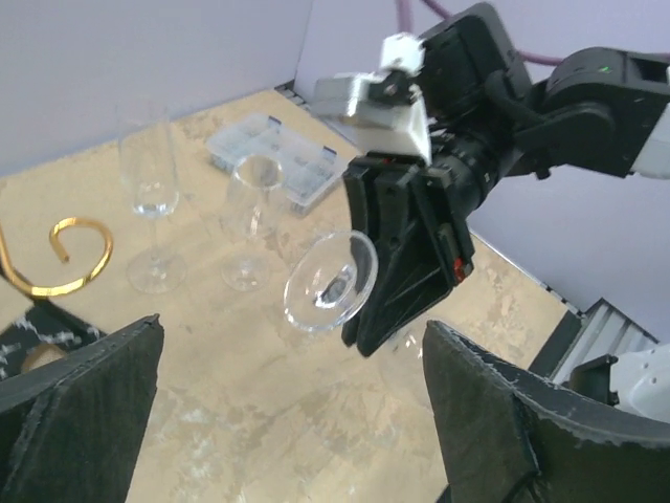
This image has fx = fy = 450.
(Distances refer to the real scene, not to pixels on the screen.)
How far are pixel <563, 443> and pixel <287, 441> from each other?
Answer:
45.9 cm
Where along the depth axis is pixel <131, 291>, counting from the camera?
Answer:
55.5 cm
what depth is pixel <563, 443> at
Answer:
6.8 cm
From where this photo was taken, how far away is pixel <287, 441>?
Answer:
48.2 cm
Camera-to-pixel <158, 97> range?
Answer:
75.4 cm
